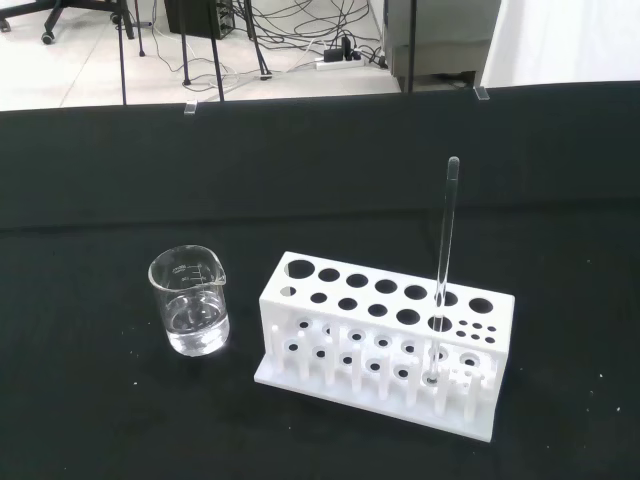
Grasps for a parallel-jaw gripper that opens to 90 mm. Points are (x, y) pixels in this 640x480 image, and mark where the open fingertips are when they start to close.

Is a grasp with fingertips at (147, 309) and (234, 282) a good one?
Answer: Yes

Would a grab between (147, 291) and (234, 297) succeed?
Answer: Yes

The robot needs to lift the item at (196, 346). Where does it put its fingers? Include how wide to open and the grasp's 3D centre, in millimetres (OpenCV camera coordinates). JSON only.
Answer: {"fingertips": [[143, 298], [233, 276]], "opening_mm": 90, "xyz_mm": [-133, 46, 611]}

